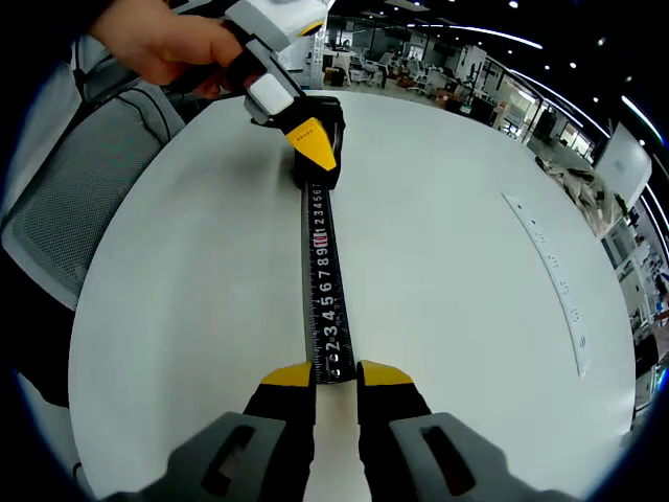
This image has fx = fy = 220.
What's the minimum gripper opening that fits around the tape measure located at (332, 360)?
24 mm
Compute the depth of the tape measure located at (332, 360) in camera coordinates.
111 mm
